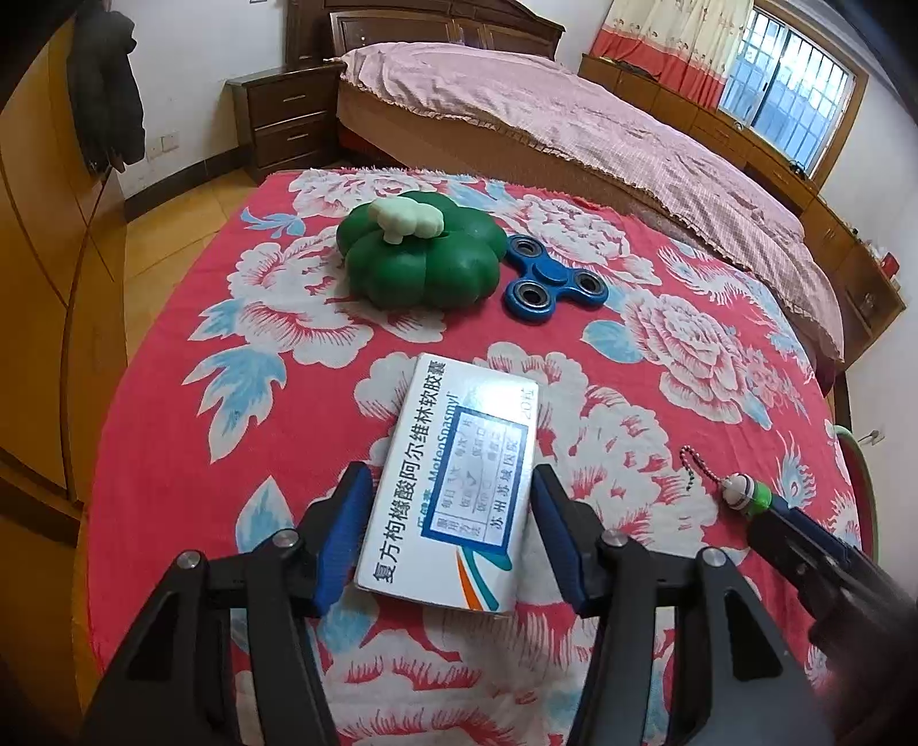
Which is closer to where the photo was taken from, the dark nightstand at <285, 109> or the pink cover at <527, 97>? The pink cover.
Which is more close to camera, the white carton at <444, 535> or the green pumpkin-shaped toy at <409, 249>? The white carton.
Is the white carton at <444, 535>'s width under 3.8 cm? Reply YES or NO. NO.
